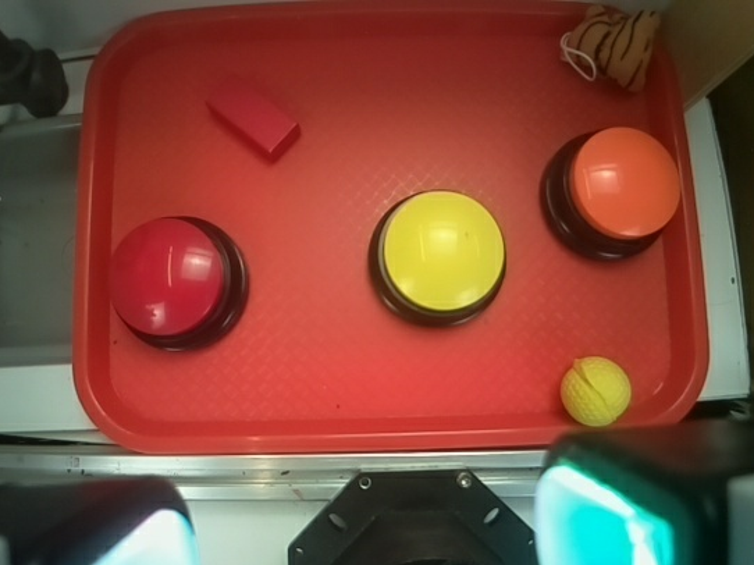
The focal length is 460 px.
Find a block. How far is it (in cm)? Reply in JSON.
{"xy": [253, 117], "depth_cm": 29.4}
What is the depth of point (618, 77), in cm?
29.8
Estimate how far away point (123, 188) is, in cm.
30.1
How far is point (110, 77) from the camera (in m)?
0.301
